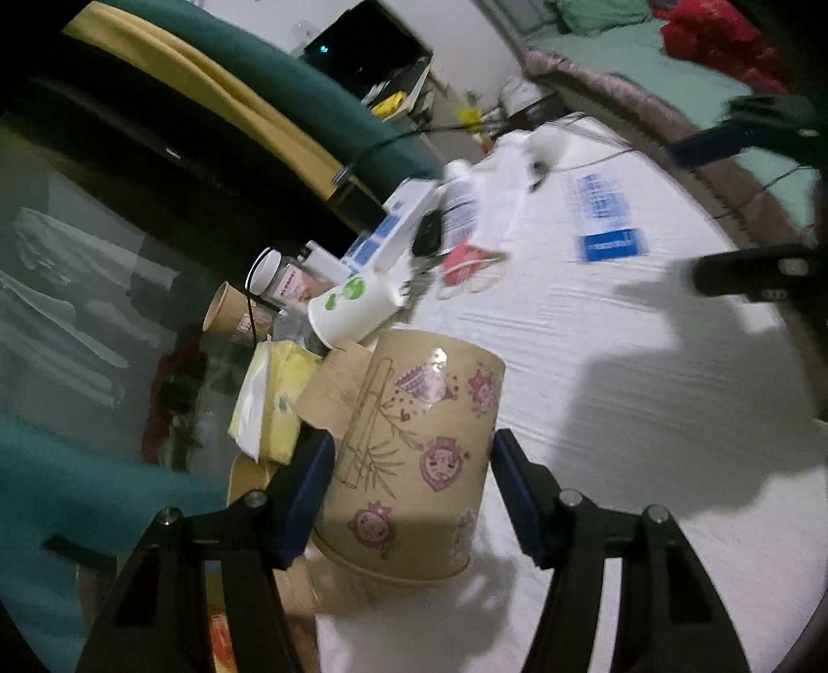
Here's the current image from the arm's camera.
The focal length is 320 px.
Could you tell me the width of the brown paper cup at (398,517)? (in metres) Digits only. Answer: 0.052
